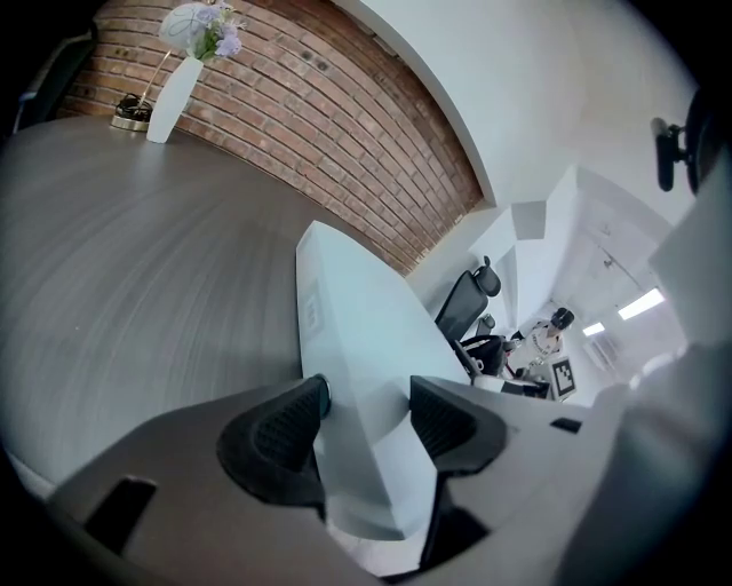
<question>Can you tell me which is farther away, the point at (508, 196) or the spot located at (355, 326)? Tell me briefly.</question>
<answer>The point at (508, 196), I'd say.</answer>
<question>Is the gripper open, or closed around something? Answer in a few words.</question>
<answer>Closed around a white object</answer>
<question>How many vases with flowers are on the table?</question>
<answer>There is one vase with flowers on the table.</answer>
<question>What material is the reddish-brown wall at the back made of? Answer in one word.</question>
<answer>Brick</answer>
<question>Need the farther of the point at (349, 229) and the point at (285, 251) from the camera. Answer in a sentence.</question>
<answer>I'd go with the point at (349, 229).</answer>
<question>Depth to the point at (429, 222), please. Answer in a sentence.</question>
<answer>It's 973 mm away.</answer>
